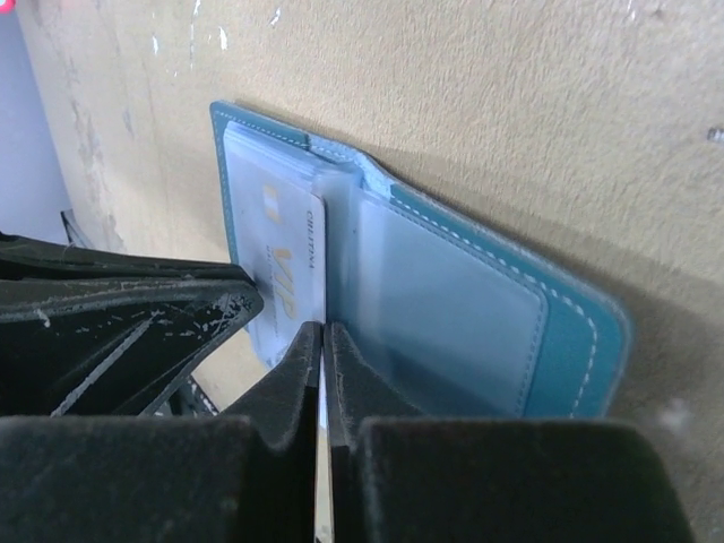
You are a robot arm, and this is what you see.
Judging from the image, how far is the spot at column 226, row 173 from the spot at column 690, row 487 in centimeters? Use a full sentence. A string stretched from the spot at column 226, row 173 to the spot at column 690, row 487 would measure 15.2 cm.
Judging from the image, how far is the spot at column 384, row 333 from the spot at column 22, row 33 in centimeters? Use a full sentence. A string stretched from the spot at column 384, row 333 to the spot at column 22, row 33 would measure 57.8 cm.
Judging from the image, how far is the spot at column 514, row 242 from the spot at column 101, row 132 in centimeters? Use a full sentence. A string stretched from the spot at column 514, row 242 to the spot at column 101, row 132 would measure 34.8 cm.
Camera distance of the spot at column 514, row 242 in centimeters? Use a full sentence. From the lens, the spot at column 514, row 242 is about 10.3 cm away.
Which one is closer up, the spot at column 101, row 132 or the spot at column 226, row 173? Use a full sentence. Comparing how far the spot at column 101, row 132 and the spot at column 226, row 173 are from the camera, the nearer is the spot at column 226, row 173.
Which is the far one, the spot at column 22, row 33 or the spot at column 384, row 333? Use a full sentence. Of the pair the spot at column 22, row 33 and the spot at column 384, row 333, the one farther out is the spot at column 22, row 33.
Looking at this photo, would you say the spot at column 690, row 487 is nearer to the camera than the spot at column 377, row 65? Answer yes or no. yes
